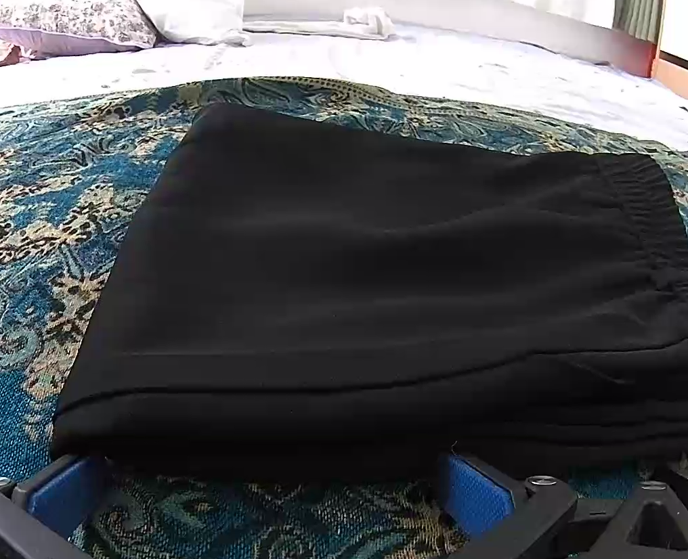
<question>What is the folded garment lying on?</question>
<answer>A patterned cloth</answer>
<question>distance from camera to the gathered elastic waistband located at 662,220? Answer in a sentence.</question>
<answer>The gathered elastic waistband located at 662,220 sits about 266 mm away.</answer>
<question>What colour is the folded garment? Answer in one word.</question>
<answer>Black</answer>
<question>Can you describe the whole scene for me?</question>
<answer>A folded garment with a gathered waistband lies on an ornately patterned cloth, with the gripper's two fingers visible at the bottom edge. Behind it is a pale sheet, with a patterned pillow and some white fabric items toward the back.</answer>
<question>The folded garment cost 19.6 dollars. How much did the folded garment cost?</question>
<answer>The folded garment cost 19.6 dollars.</answer>
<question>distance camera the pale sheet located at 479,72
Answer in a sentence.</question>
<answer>I'd say 861 mm.</answer>
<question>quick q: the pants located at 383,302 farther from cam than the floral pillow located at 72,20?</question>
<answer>No.</answer>
